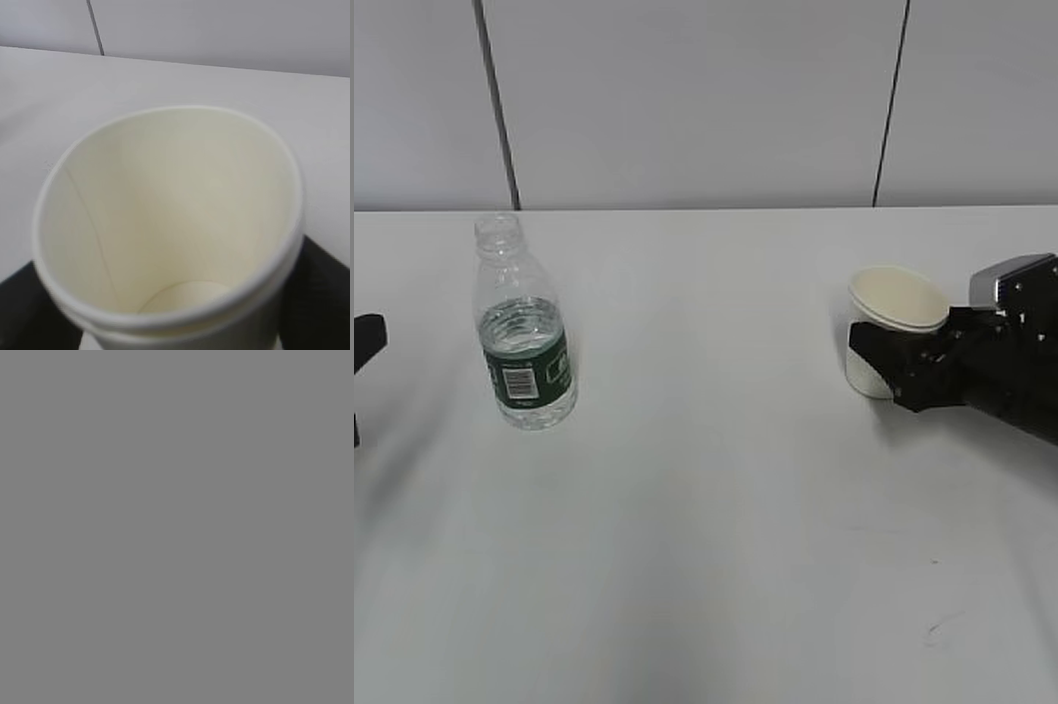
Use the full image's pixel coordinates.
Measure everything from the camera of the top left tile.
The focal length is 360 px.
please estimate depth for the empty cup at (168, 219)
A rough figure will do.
That's 15 cm.
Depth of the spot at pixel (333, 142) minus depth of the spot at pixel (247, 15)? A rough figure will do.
Something like -11 cm.
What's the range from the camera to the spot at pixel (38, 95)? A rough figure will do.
Roughly 42 cm.
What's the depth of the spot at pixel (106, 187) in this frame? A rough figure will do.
Its depth is about 13 cm.
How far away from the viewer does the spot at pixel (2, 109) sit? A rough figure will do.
41 cm, roughly.
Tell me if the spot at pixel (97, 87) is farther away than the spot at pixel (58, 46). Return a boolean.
False
